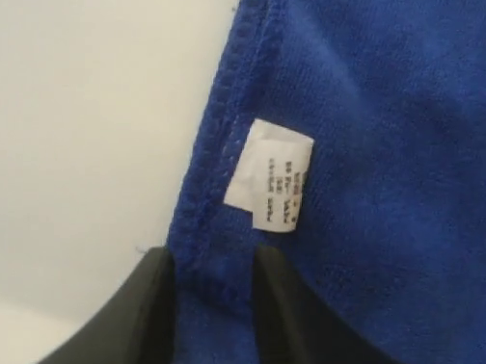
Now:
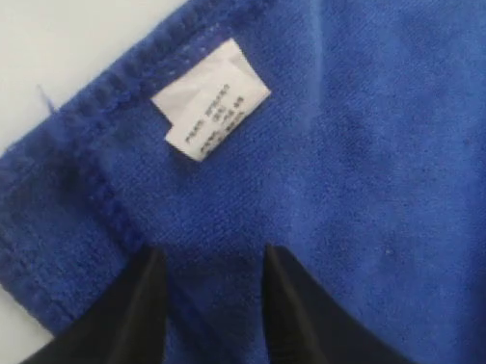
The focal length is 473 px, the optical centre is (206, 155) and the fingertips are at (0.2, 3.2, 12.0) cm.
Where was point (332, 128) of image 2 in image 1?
[405, 122]
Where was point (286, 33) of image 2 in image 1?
[298, 86]
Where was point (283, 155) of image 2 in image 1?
[358, 183]
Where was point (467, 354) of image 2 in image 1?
out of view
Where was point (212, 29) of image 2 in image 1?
[235, 121]
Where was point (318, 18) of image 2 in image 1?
[323, 44]
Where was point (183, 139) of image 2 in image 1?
[265, 220]
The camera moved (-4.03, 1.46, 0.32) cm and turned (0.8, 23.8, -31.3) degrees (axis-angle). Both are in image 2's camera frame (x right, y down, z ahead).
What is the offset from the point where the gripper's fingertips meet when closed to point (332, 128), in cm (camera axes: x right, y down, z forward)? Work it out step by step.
In image 1: (405, 122)
Lens distortion: small
With the camera's turn undone = (405, 122) rotated by (-0.8, -23.8, 31.3) degrees = (194, 180)
Shift in x = 194 - 332 = -138 px
Pixels from centre = 194 - 206 = -12 px
Depth = (focal length × move right - pixels from centre × move ahead) / shift = (473 × (-4.03) - (-12) × 0.32) / (-138) = (-1906.19 - (-3.84)) / (-138) = -1902.35 / (-138) = 13.8 cm
Right of the camera = (x - centre x) × depth / focal length = (332 - 206) × 13.8 / 473 = 3.7 cm
Down from the camera = (y - centre y) × depth / focal length = (128 - 155) × 13.8 / 473 = -0.8 cm
Offset = (right, down, depth) - fingertips = (3.7, -0.8, 13.8) - (0.2, 3.2, 12.0) = (3.5, -4.0, 1.8) cm
Between the fingers? no
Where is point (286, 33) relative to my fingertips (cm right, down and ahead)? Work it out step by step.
In image 1: (298, 86)
Lens distortion: small
With the camera's turn undone = (298, 86) rotated by (-0.8, -23.8, 31.3) degrees = (129, 98)
Shift in x = 129 - 286 = -157 px
Pixels from centre = 129 - 206 = -77 px
Depth = (focal length × move right - pixels from centre × move ahead) / shift = (473 × (-4.03) - (-77) × 0.32) / (-157) = (-1906.19 - (-24.64)) / (-157) = -1881.55 / (-157) = 12.0 cm
Right of the camera = (x - centre x) × depth / focal length = (286 - 206) × 12.0 / 473 = 2.0 cm
Down from the camera = (y - centre y) × depth / focal length = (33 - 155) × 12.0 / 473 = -3.1 cm
Offset = (right, down, depth) - fingertips = (2.0, -3.1, 12.0) - (0.2, 3.2, 12.0) = (1.8, -6.3, 0.0) cm
Between the fingers? no
